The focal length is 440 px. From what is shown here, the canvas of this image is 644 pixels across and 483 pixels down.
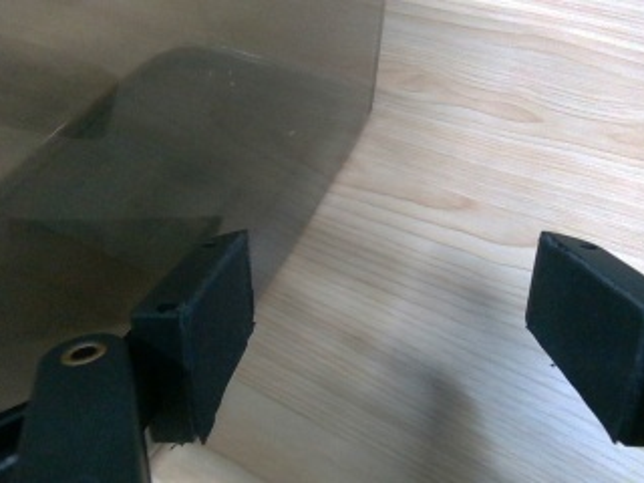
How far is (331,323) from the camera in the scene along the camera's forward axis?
0.459ft

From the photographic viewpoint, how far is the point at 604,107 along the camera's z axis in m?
0.184

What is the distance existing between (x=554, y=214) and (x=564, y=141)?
1.57 inches

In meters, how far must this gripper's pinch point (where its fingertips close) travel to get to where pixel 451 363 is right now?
0.042

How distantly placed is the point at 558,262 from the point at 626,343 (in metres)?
0.023

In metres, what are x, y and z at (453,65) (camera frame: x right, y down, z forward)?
(0.064, -0.085, 0.208)

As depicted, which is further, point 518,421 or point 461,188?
point 461,188

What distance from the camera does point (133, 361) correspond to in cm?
6.9

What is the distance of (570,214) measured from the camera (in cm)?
15.5

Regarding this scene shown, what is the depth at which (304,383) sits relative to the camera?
130mm

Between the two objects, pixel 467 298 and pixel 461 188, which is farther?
pixel 461 188

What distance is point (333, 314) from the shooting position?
0.141 m

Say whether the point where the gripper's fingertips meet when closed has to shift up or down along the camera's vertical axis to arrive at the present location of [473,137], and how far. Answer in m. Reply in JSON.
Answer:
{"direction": "up", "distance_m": 0.050}

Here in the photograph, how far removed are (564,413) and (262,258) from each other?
10.4 cm

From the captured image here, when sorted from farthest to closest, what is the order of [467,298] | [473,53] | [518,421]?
[473,53]
[467,298]
[518,421]

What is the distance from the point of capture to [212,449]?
122 millimetres

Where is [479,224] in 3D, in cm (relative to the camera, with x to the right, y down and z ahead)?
(5.7, -0.6, 15.6)

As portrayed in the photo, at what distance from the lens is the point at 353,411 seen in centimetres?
12.4

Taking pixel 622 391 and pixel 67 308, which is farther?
pixel 67 308

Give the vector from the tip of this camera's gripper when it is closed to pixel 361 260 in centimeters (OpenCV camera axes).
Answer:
(-0.2, 0.0, 4.0)

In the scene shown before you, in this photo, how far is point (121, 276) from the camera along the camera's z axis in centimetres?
14.3

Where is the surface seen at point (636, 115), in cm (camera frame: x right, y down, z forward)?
(13.6, -5.4, 18.0)

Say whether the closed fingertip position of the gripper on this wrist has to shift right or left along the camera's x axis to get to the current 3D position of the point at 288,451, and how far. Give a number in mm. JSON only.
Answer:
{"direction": "left", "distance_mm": 24}

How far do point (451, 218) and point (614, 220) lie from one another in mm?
59

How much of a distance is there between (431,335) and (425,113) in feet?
0.338

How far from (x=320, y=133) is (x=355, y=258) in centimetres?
6.1

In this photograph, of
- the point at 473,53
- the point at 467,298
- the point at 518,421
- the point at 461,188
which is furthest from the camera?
the point at 473,53
